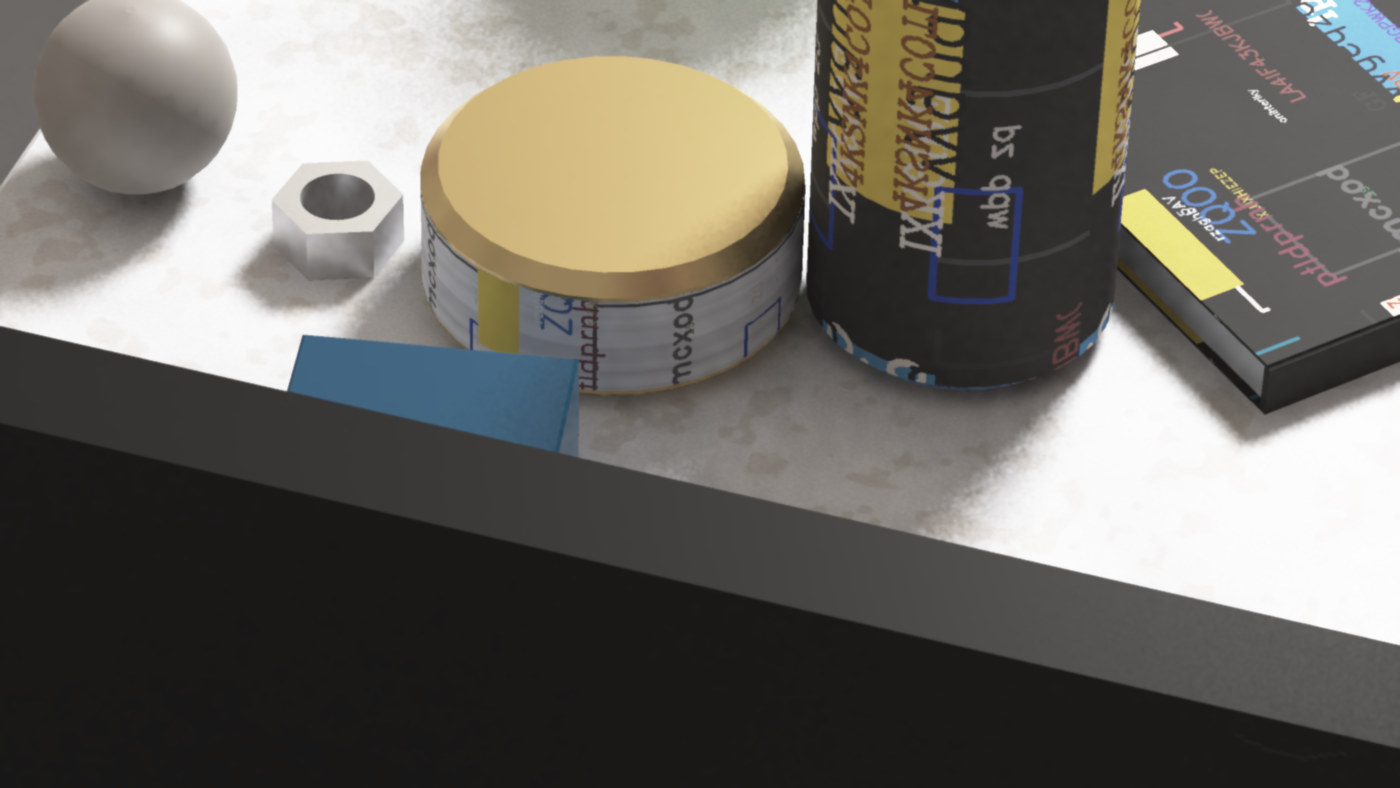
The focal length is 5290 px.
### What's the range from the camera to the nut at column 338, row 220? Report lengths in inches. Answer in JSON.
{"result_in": 46.5}

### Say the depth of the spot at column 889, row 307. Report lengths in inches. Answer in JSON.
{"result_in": 45.0}

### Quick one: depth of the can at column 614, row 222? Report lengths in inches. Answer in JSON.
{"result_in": 45.2}

